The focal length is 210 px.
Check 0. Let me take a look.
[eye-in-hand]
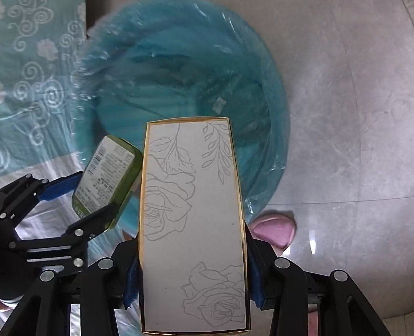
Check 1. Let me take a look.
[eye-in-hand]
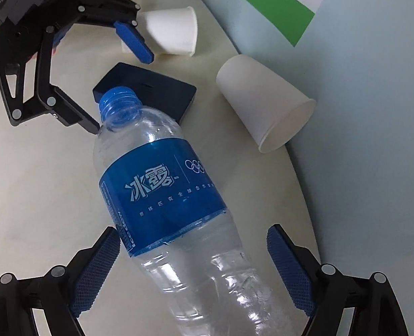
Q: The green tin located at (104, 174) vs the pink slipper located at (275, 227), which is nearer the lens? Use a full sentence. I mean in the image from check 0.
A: Between the pink slipper located at (275, 227) and the green tin located at (104, 174), the nearer to the camera turns out to be the green tin.
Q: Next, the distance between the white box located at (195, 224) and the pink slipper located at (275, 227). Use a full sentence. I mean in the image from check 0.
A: The segment joining the white box located at (195, 224) and the pink slipper located at (275, 227) has a length of 37.0 cm.
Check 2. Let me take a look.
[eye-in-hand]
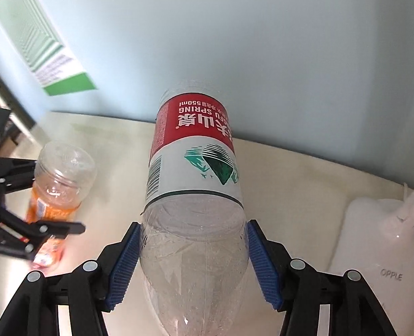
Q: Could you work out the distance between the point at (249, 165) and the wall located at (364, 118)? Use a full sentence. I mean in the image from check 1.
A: The 3D distance between the point at (249, 165) and the wall located at (364, 118) comes to 11.3 cm.
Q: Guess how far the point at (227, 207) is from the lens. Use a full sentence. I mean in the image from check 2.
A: The estimated depth of the point at (227, 207) from the camera is 10.9 cm.
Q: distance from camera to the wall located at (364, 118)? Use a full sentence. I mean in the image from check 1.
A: In camera coordinates, the wall located at (364, 118) has a depth of 12.9 cm.
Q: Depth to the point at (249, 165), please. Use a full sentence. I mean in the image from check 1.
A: The point at (249, 165) has a depth from the camera of 18.3 cm.
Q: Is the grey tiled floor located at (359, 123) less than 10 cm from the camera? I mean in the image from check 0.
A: Nope.
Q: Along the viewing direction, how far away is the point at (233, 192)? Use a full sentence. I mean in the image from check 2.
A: By my estimate, the point at (233, 192) is 11.7 cm from the camera.
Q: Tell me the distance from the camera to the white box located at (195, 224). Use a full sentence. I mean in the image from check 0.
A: The picture puts the white box located at (195, 224) at a depth of 8.9 cm.
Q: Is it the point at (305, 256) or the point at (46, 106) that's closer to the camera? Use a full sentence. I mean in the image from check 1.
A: Between the point at (305, 256) and the point at (46, 106), the one more in the foreground is the point at (305, 256).
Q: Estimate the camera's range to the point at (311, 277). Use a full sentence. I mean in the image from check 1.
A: The range from the camera to the point at (311, 277) is 6.6 cm.
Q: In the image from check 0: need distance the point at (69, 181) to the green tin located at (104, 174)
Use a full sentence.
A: distance from the point at (69, 181) to the green tin located at (104, 174) is roughly 4.8 cm
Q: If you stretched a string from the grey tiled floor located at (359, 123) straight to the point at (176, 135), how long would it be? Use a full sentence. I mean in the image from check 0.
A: A straight line from the grey tiled floor located at (359, 123) to the point at (176, 135) would be 36.6 cm long.
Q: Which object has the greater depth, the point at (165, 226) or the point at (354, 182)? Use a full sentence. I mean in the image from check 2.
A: Depth comparison of the point at (165, 226) and the point at (354, 182): the farther is the point at (354, 182).
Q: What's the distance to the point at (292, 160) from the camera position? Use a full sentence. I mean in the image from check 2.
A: In camera coordinates, the point at (292, 160) has a depth of 23.2 cm.
